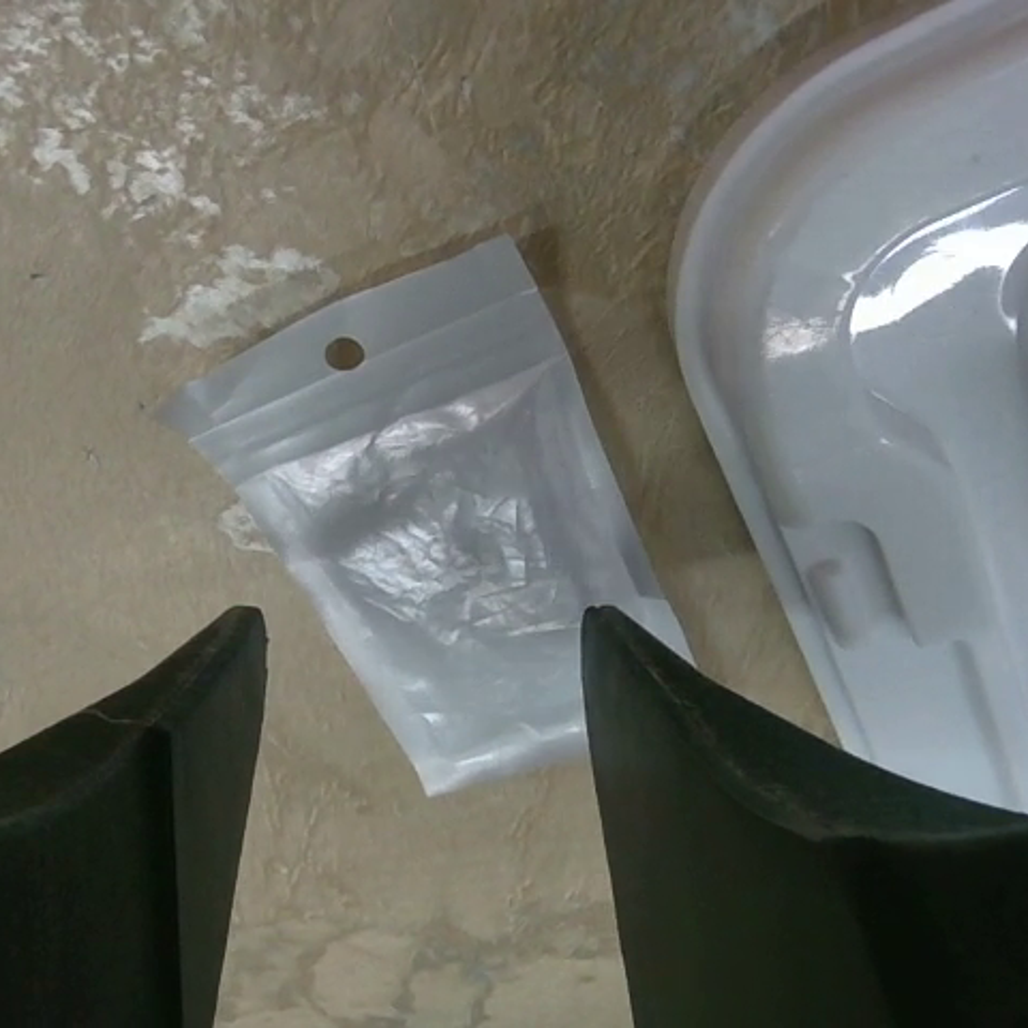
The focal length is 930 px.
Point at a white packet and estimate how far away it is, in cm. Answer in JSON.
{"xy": [412, 465], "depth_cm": 14.7}
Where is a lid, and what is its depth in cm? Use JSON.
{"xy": [999, 330], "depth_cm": 11.5}
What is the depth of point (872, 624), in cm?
14.0
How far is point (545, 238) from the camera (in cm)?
13.0
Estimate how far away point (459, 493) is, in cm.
14.9
